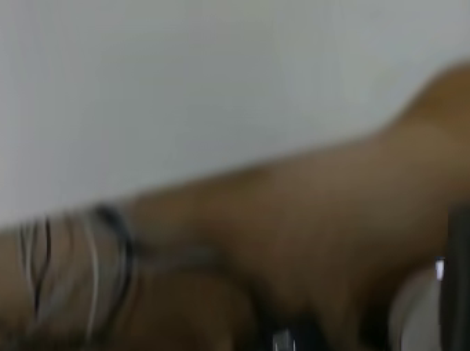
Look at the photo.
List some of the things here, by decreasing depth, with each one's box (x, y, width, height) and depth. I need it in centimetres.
- black cable: [95, 205, 40, 134]; 131.6 cm
- white cable: [18, 223, 18, 78]; 130.6 cm
- black cable: [196, 259, 82, 73]; 130.4 cm

